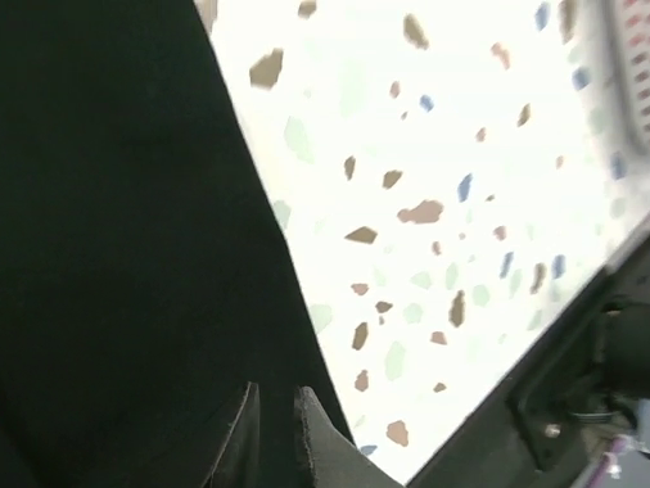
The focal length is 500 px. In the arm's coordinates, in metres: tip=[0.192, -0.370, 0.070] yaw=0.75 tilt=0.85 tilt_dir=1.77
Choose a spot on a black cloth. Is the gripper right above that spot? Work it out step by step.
Black cloth: at (50, 231)
Where the gripper would land: (206, 356)
Offset right in the picture ≈ -0.052 m
Offset up in the picture ≈ 0.047 m
Picture right, in the arm's axes = (cos(yaw), sin(yaw)) = (cos(0.75), sin(0.75)) = (0.732, 0.682)
Picture up, in the arm's axes = (-sin(yaw), cos(yaw)) = (-0.682, 0.732)
Move = offset right × picture right + offset up × picture up = -0.052 × (0.732, 0.682) + 0.047 × (-0.682, 0.732) = (-0.070, -0.001) m
Target = tip + move = (0.192, -0.370) + (-0.070, -0.001) = (0.122, -0.371) m
Length of the move = √((-0.070)² + (-0.001)²) = 0.070 m
Lined up (within 0.02 m)? 0.070 ≥ 0.02, so no
